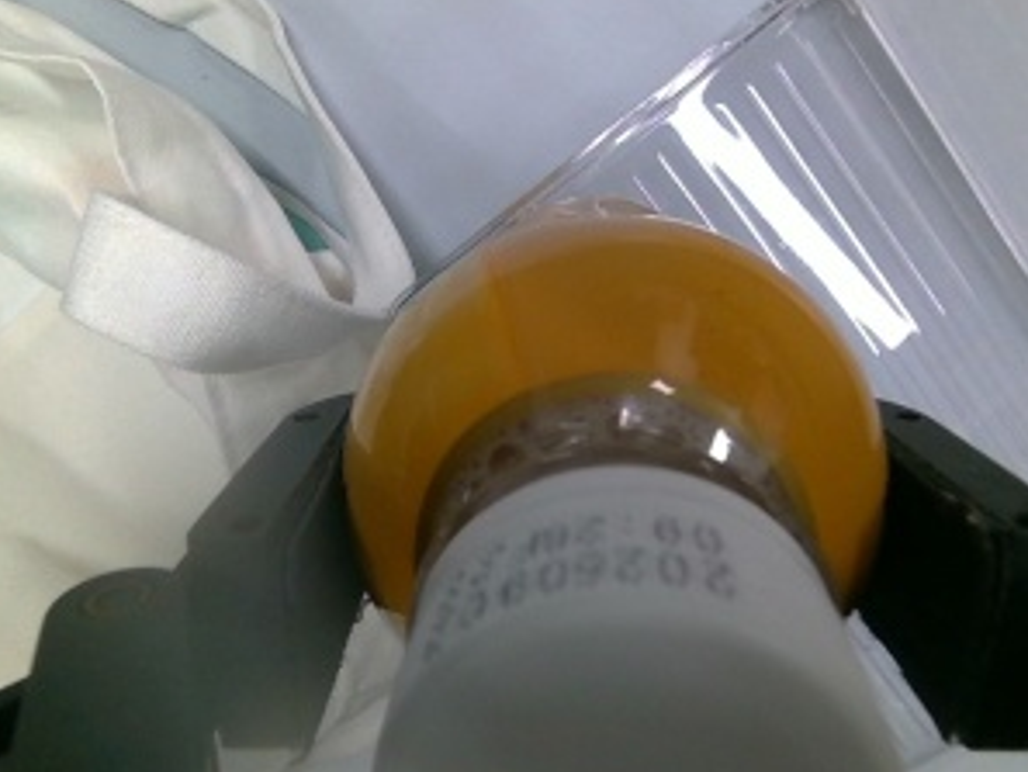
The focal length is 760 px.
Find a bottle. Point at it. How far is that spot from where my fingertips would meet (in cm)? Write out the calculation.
Where the fingertips would meet: at (587, 441), depth ≈ 11.2 cm
Bottle: at (617, 458), depth ≈ 6.9 cm
Ahead = object depth - fingertip depth = 6.9 - 11.2 = -4.3 cm
Right of the fingertips ≈ -0.1 cm
Down from the fingertips ≈ -0.1 cm
Total distance = √(ahead² + right² + down²) = √((-4.3)² + (-0.1)² + (-0.1)²) = 4.3 cm
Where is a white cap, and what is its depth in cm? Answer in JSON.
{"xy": [635, 680], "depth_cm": 5.3}
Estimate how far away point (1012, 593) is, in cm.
7.2
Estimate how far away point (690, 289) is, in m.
0.080
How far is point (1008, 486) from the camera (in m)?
0.080
